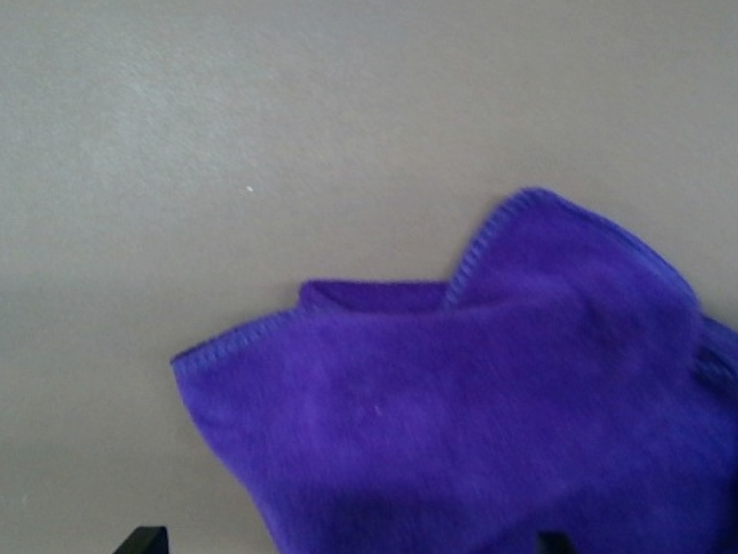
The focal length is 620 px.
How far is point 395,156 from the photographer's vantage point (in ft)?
0.728

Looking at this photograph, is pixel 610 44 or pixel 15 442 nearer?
pixel 610 44

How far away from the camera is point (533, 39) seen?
0.696 feet

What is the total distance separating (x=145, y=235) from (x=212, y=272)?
0.029m

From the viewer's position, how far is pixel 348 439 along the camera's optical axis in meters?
0.192

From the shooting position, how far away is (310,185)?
227 mm

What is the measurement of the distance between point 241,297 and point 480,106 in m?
0.110

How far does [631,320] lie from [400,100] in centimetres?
10.7

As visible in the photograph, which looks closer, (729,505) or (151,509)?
(729,505)

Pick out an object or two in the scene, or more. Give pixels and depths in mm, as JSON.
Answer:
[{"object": "cloth", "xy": [499, 435], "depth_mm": 189}]

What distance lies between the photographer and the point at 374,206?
22.4cm

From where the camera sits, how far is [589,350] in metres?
0.188

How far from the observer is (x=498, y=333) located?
0.190 meters

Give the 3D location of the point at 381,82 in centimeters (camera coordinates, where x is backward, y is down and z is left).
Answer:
(-22.0, -6.7, -0.4)

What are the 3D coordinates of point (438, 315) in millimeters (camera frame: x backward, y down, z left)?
(-192, 12, -22)

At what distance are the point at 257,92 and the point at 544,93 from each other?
100 mm

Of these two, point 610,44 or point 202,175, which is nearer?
point 610,44

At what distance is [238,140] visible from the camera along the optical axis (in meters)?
0.229
